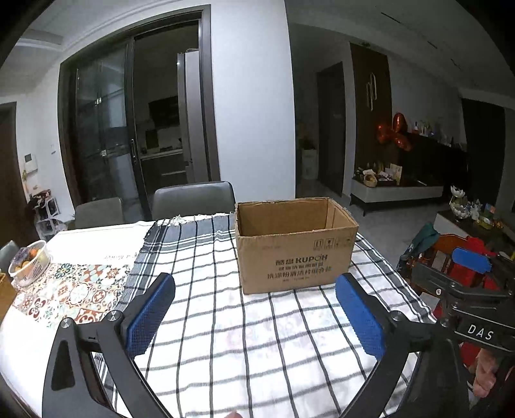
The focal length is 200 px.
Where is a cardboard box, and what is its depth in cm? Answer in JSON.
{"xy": [299, 243], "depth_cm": 34.2}
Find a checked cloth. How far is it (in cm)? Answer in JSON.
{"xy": [285, 354], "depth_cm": 27.0}
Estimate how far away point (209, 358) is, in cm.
26.7
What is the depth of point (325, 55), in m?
2.27
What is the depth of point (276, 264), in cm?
36.2
